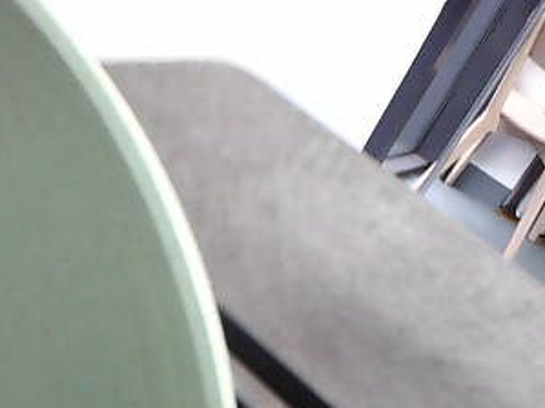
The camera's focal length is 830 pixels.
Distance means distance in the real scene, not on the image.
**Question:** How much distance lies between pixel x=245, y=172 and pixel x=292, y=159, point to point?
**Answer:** 10.0 cm

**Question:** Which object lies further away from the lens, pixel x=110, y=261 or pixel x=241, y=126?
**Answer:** pixel x=241, y=126

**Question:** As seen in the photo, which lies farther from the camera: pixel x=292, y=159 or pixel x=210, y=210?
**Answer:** pixel x=292, y=159

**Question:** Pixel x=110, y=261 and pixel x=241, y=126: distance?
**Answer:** 81.4 cm

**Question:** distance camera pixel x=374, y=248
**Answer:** 84.4 cm

